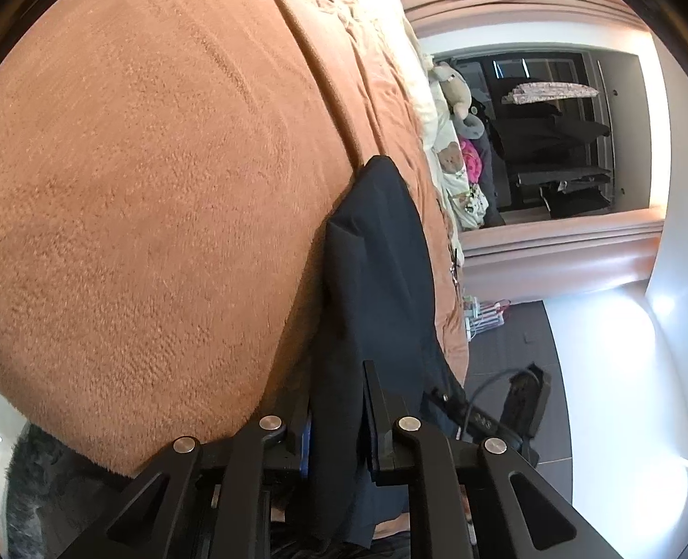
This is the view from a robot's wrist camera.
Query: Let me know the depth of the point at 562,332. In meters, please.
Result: About 1.644 meters.
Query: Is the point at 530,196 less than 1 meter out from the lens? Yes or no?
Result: No.
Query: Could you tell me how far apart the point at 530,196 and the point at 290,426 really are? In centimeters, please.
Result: About 288.6 centimeters.
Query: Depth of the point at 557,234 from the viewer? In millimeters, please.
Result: About 1439 millimeters.
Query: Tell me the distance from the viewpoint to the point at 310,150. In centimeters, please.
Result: About 17.0 centimeters.
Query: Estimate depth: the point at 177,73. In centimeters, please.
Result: About 7.5 centimeters.
